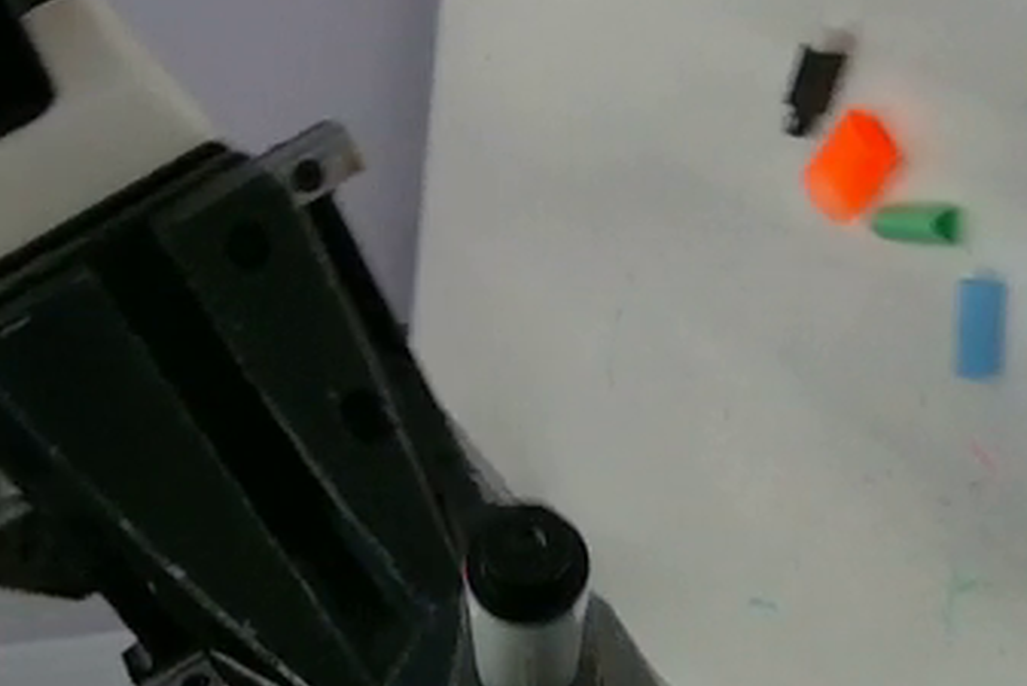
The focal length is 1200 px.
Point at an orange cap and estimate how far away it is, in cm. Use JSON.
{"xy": [851, 166], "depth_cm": 40.5}
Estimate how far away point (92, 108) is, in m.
0.189
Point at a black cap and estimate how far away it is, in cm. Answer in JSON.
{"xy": [818, 74], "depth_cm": 42.0}
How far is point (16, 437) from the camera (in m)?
0.178
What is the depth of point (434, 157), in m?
0.767
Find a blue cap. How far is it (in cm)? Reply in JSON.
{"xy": [982, 324], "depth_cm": 37.0}
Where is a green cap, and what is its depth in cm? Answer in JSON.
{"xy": [912, 221], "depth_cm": 38.5}
